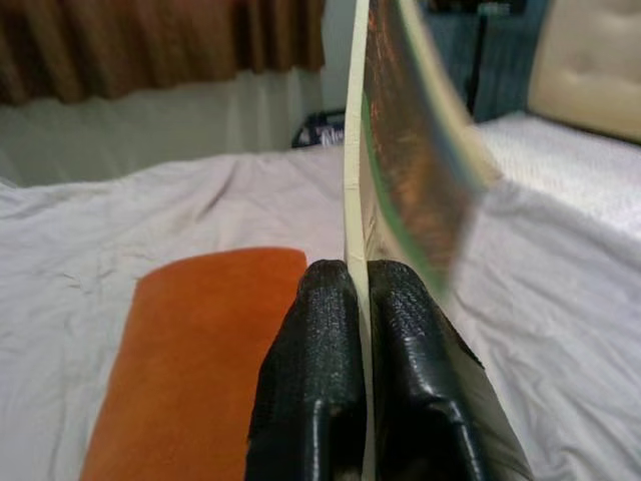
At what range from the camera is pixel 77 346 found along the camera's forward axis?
1.695ft

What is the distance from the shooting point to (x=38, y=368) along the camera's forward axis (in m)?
0.488

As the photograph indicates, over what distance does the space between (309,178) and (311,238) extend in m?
0.254

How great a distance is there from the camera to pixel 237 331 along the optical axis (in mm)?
394

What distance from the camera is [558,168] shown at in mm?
1004

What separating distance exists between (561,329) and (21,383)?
2.165 ft

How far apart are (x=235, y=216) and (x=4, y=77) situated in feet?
3.529

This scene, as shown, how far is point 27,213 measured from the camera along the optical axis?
829mm

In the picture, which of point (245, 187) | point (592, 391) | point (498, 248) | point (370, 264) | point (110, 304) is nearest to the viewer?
point (370, 264)

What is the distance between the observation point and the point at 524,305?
1.839ft

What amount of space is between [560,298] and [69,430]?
629 millimetres

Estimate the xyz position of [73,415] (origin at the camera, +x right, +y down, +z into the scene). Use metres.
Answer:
(-0.268, 0.187, 0.435)

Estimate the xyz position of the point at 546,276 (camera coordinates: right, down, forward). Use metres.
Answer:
(0.342, 0.053, 0.617)

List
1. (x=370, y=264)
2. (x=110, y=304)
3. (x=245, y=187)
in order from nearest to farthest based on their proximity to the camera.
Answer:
(x=370, y=264) → (x=110, y=304) → (x=245, y=187)

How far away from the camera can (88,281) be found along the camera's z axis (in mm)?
629

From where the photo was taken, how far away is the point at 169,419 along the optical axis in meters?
0.318

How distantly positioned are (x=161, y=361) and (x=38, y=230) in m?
0.586

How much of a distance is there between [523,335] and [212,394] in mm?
387

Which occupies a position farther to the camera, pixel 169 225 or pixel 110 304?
pixel 169 225

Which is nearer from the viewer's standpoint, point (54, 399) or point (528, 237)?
point (54, 399)

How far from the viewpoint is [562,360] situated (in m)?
0.472

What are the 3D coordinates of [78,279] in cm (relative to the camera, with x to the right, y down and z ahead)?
(-38.4, 5.9, 63.4)

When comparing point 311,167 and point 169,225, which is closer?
point 169,225
